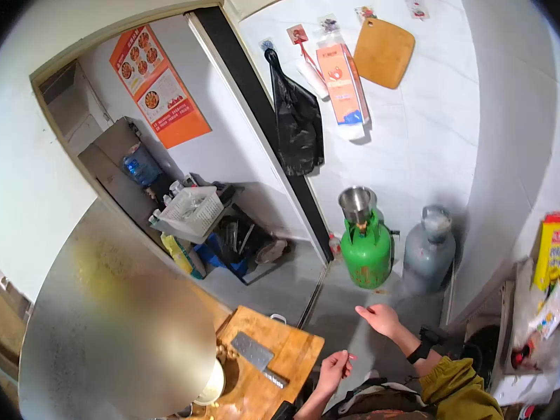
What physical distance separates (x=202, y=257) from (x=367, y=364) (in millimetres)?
1919

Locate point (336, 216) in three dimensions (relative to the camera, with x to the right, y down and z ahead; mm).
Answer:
(407, 47, 1522)

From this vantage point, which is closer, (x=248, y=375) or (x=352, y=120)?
(x=248, y=375)

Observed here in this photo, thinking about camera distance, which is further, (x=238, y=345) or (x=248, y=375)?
(x=238, y=345)

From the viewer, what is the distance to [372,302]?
1.289 meters

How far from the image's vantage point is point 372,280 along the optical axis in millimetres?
1231

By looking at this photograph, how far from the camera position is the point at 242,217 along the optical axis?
6.620 ft

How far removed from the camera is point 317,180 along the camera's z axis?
1323 mm

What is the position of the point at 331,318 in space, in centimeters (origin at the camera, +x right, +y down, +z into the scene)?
(37.2, 77.8, 137.1)

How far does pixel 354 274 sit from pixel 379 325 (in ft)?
3.123

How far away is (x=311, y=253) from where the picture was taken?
6.022 ft

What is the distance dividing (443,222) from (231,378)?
1.140 meters

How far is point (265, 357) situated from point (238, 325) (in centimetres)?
19.8

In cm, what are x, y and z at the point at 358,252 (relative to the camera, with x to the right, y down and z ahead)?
(46.0, 24.6, 118.2)

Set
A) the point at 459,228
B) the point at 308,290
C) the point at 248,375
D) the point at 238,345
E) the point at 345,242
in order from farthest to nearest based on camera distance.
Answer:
1. the point at 308,290
2. the point at 345,242
3. the point at 459,228
4. the point at 238,345
5. the point at 248,375

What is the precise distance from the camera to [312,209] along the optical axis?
144.3cm

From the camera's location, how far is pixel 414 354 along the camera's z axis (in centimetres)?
28.9

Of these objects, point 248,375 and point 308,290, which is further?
point 308,290

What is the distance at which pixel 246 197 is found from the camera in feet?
5.777

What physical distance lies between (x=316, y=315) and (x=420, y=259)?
0.873 metres

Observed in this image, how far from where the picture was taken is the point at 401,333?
1.132 ft

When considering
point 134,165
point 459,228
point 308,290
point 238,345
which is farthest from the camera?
point 134,165

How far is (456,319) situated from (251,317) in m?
1.022
